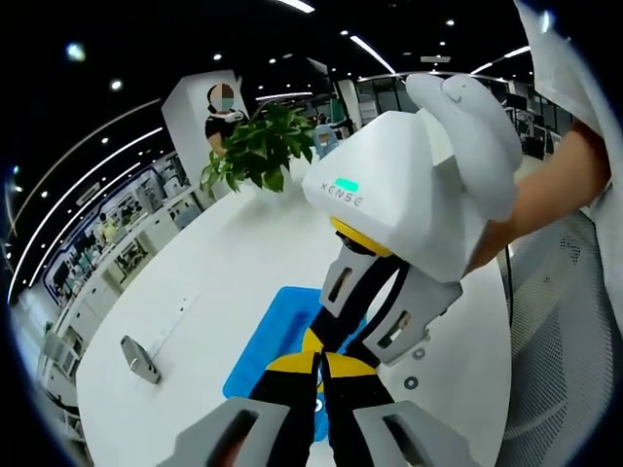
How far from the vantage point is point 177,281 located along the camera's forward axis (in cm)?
48.8

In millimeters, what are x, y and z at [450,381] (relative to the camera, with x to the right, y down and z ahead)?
(148, 151, 157)

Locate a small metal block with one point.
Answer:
[141,359]

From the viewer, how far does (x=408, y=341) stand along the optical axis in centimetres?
10.3

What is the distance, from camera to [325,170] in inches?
2.72

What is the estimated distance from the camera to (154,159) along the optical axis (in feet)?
9.432

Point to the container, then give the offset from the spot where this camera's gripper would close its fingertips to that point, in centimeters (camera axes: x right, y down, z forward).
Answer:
[268,341], offset (-6.9, 6.3, 12.5)

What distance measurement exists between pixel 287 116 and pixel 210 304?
1.827 ft

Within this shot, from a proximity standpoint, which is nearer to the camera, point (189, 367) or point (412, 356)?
point (412, 356)

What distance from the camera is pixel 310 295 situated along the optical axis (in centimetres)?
26.8

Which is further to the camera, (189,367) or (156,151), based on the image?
(156,151)

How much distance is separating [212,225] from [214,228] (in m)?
0.039

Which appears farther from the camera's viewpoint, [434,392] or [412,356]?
[412,356]

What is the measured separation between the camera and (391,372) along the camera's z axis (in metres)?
0.195

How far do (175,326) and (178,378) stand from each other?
139 millimetres

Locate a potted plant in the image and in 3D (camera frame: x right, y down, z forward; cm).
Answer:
[258, 146], at (-16.5, -27.7, 49.2)

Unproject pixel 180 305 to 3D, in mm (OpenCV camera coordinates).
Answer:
(-338, 140, 402)

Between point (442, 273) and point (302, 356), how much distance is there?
0.272 ft

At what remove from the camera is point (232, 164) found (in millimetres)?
517

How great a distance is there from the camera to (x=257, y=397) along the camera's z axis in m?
0.056
